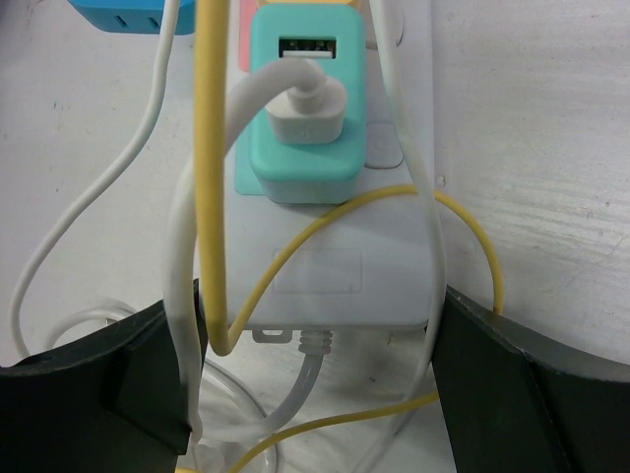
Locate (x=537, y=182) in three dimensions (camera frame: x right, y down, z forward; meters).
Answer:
(0.076, -0.021, 0.136)

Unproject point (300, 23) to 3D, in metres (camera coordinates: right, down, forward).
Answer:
(-0.005, -0.049, 0.086)

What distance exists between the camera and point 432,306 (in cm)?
12.2

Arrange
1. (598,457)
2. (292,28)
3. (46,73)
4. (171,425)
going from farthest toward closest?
(46,73) → (171,425) → (292,28) → (598,457)

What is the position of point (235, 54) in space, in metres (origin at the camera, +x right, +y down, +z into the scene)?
(-0.028, -0.059, 0.121)

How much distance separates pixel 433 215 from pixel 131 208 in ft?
0.618

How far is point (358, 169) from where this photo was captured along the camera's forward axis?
8.7 cm

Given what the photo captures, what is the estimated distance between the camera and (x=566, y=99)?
0.133 metres

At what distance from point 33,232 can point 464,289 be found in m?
0.300

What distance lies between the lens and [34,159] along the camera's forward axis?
0.287 meters

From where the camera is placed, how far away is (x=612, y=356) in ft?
0.405

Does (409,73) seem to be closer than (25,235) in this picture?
Yes

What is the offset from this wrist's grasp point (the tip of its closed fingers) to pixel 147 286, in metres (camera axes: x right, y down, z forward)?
(-0.101, 0.007, 0.074)

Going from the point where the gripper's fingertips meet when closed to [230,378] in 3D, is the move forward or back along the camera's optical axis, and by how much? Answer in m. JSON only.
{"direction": "forward", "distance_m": 0.043}

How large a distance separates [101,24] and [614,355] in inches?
8.84

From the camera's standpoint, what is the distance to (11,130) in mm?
305

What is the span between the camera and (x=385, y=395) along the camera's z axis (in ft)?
0.515

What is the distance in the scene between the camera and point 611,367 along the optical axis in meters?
0.069

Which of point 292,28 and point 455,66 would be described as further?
point 455,66

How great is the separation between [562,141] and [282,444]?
170 mm

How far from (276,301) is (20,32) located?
35.1 cm

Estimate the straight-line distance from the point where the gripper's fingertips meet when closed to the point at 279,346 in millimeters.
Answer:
48

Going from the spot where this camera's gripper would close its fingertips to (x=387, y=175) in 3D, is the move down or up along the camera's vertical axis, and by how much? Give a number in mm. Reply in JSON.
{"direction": "up", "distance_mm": 38}

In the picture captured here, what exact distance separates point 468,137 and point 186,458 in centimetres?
19.5

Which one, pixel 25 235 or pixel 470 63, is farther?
pixel 25 235

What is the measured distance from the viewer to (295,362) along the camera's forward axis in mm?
177

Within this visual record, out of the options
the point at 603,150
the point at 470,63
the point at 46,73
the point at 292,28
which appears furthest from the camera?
the point at 46,73
